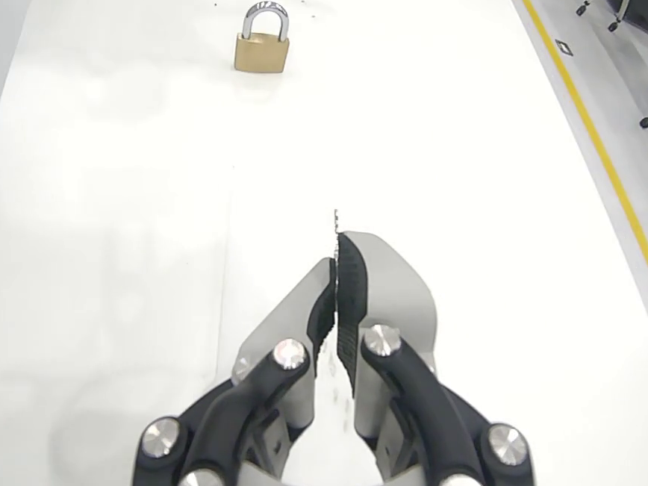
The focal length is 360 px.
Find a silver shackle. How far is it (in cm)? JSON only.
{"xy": [285, 23], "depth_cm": 29.7}
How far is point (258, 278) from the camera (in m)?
0.252
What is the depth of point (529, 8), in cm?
230.7
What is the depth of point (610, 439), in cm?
27.9
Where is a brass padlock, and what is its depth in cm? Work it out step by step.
Pixel: (262, 53)
Edge pixels: (239, 34), (288, 39)
Apparent span = sqrt((288 - 239)^2 + (39 - 34)^2) = 49 px
Real span: about 4.2 cm
Distance from the camera = focal length * real span / apparent span = 360 * 4.2 / 49 = 30.9 cm
